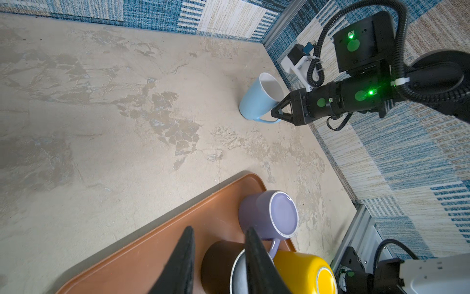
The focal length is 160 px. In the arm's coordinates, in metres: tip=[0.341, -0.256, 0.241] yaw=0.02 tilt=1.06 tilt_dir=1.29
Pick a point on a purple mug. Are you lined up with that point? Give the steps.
Purple mug: at (268, 212)
Where the gripper would land if it went straight down: (159, 241)
Offset right in the image ≈ 0.158 m
Offset up in the image ≈ 0.039 m
Image right, in the arm's axes = (cos(yaw), sin(yaw)) = (cos(0.02), sin(0.02)) = (1.000, 0.020)
Image up, in the arm's axes = (-sin(yaw), cos(yaw)) = (-0.020, 1.000)
Move = offset right × image right + offset up × image up = 0.158 × (1.000, 0.020) + 0.039 × (-0.020, 1.000) = (0.157, 0.042) m
Goal = tip + move = (0.341, -0.256) + (0.157, 0.042) = (0.498, -0.214) m
Distance to move = √(0.157² + 0.042²) = 0.163 m
Lined up (within 0.02 m)? 0.163 ≥ 0.02, so no
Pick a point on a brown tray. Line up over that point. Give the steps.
Brown tray: at (128, 272)
Where the gripper would land if it went straight down: (159, 241)
Offset right in the image ≈ -0.036 m
Offset up in the image ≈ -0.034 m
Image right, in the arm's axes = (cos(yaw), sin(yaw)) = (cos(0.02), sin(0.02)) = (1.000, 0.020)
Image up, in the arm's axes = (-sin(yaw), cos(yaw)) = (-0.020, 1.000)
Move = offset right × image right + offset up × image up = -0.036 × (1.000, 0.020) + (-0.034) × (-0.020, 1.000) = (-0.035, -0.035) m
Goal = tip + move = (0.341, -0.256) + (-0.035, -0.035) = (0.306, -0.291) m
Distance to move = √((-0.035)² + (-0.035)²) = 0.049 m
Lined up already (within 0.02 m)? 0.049 ≥ 0.02, so no
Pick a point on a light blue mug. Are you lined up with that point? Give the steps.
Light blue mug: at (263, 96)
Where the gripper would land if it went straight down: (159, 241)
Offset right in the image ≈ 0.171 m
Offset up in the image ≈ 0.284 m
Image right, in the arm's axes = (cos(yaw), sin(yaw)) = (cos(0.02), sin(0.02)) = (1.000, 0.020)
Image up, in the arm's axes = (-sin(yaw), cos(yaw)) = (-0.020, 1.000)
Move = offset right × image right + offset up × image up = 0.171 × (1.000, 0.020) + 0.284 × (-0.020, 1.000) = (0.165, 0.287) m
Goal = tip + move = (0.341, -0.256) + (0.165, 0.287) = (0.506, 0.031) m
Distance to move = √(0.165² + 0.287²) = 0.331 m
Lined up (within 0.02 m)? 0.331 ≥ 0.02, so no
